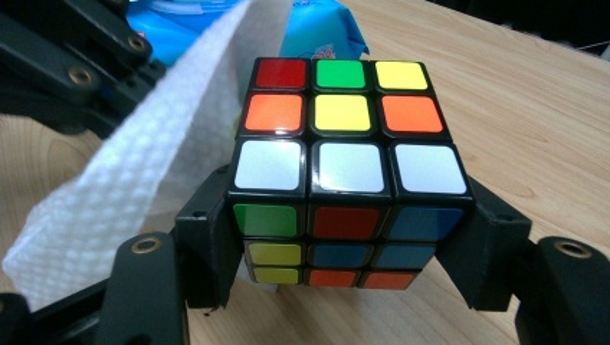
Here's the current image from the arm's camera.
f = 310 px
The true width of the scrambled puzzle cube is 5.5 cm.
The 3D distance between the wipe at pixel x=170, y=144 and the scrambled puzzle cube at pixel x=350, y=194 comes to 5.3 cm.
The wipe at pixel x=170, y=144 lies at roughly 8.8 cm from the camera.
